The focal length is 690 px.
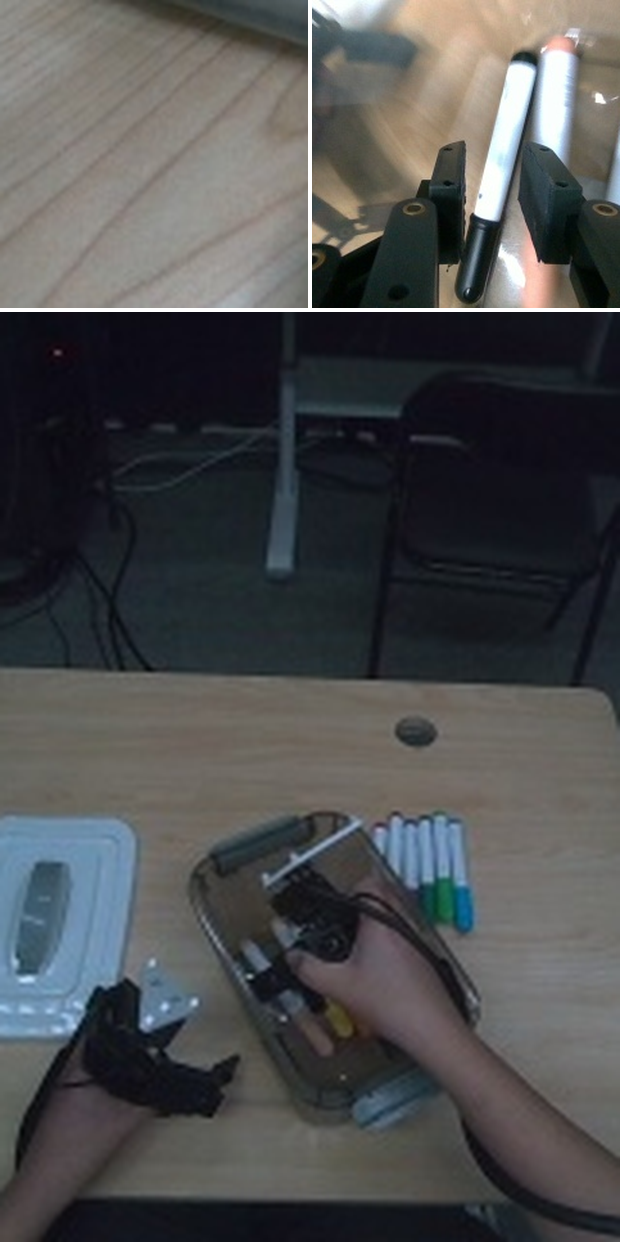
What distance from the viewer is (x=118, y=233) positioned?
10.5 centimetres

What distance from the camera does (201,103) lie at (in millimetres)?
118

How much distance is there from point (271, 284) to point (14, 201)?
0.039 metres

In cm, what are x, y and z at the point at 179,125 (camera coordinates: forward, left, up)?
(11.6, -0.3, 0.5)

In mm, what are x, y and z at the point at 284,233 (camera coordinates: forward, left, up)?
(112, -18, -12)

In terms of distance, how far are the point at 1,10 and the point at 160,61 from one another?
2.8cm

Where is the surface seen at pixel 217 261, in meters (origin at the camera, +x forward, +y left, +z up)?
(0.107, -0.009, -0.016)

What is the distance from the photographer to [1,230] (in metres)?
0.100

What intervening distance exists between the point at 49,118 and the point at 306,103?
42 mm

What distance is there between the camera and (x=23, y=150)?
107 millimetres

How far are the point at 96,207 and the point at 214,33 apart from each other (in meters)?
0.039

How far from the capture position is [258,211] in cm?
11.2

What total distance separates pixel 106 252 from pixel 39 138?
0.068 ft

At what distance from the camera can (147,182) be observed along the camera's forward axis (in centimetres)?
11.0

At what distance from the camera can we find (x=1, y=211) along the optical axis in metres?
0.101

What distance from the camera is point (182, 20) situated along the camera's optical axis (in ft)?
0.410

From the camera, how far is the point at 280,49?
0.127 m
